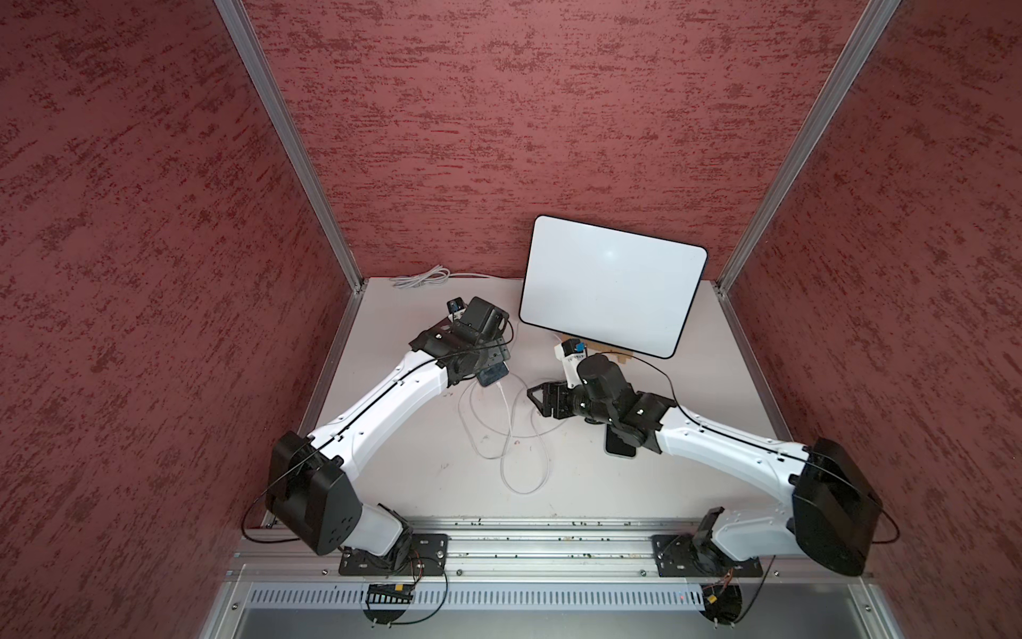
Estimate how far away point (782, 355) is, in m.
1.002
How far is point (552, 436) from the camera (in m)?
0.912
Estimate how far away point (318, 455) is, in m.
0.426
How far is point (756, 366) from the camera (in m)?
1.102
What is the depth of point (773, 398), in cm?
103.3
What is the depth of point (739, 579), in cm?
72.9
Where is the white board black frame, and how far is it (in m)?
(620, 288), 0.918 m
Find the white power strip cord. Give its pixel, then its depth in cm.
(438, 272), 122.0 cm
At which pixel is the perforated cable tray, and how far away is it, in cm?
(335, 597), 70.9 cm
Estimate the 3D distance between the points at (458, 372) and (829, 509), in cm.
47.0
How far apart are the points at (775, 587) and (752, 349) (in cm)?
61.0
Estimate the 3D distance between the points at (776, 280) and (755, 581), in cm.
70.8
